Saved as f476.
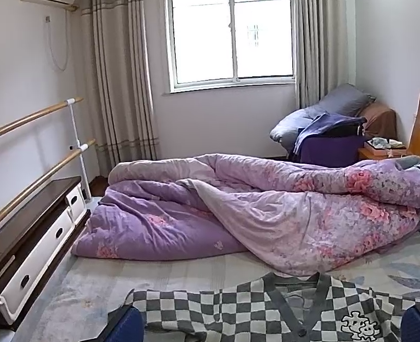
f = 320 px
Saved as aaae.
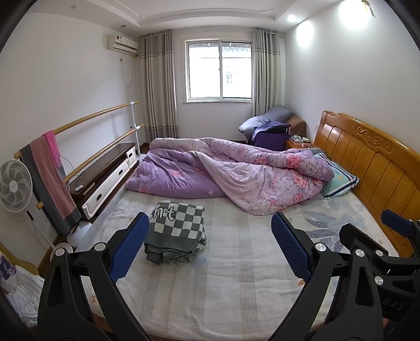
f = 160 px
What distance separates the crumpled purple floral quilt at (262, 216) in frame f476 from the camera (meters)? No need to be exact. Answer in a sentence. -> The distance from the camera to the crumpled purple floral quilt at (262, 216) in frame f476 is 1.3 meters.
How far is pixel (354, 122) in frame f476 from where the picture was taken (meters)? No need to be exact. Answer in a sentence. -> Pixel (354, 122) in frame f476 appears at a camera distance of 2.5 meters.
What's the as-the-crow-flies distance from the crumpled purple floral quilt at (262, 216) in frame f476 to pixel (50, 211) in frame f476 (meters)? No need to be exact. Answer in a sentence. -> The distance from the crumpled purple floral quilt at (262, 216) in frame f476 to pixel (50, 211) in frame f476 is 1.8 meters.
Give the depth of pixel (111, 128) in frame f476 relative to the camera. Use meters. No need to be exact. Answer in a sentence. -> Measured from the camera, pixel (111, 128) in frame f476 is 3.7 meters away.
